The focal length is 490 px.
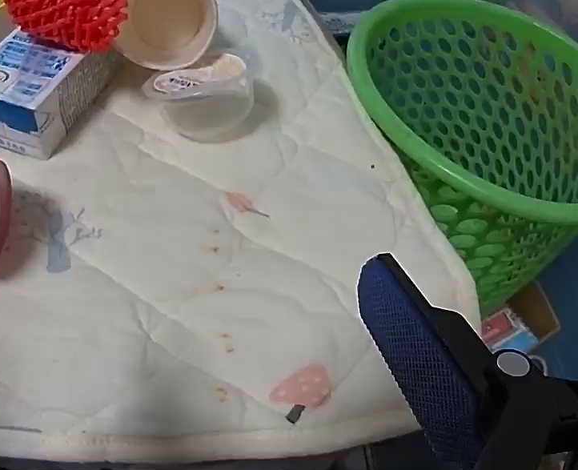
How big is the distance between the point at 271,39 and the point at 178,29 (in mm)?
105

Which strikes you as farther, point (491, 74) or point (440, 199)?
point (491, 74)

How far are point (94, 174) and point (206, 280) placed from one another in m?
0.094

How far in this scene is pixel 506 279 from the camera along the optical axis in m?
0.366

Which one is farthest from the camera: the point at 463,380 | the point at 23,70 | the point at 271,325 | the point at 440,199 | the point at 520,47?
the point at 520,47

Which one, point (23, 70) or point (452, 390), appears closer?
point (452, 390)

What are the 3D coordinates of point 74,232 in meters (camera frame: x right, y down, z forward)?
(-0.108, 0.001, 0.236)

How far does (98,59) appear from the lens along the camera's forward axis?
0.916 ft

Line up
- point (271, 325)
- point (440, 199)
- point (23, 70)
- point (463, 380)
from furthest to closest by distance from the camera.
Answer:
point (440, 199) → point (23, 70) → point (271, 325) → point (463, 380)

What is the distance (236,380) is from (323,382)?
37mm

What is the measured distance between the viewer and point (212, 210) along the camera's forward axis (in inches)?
10.11

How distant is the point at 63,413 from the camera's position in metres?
0.183

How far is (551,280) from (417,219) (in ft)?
1.133

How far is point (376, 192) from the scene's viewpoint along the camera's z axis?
0.907ft

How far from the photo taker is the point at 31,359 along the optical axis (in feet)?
0.633

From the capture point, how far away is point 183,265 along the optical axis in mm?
234

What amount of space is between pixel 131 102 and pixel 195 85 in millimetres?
60

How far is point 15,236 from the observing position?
0.227 metres

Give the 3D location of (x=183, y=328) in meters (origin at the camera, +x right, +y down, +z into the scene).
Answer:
(-0.045, 0.043, 0.215)

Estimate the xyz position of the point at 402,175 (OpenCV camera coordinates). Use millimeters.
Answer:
(68, -32, 287)

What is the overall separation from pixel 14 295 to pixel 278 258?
12.9 centimetres

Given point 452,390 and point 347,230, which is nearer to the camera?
point 452,390

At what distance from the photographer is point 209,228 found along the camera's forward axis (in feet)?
0.819
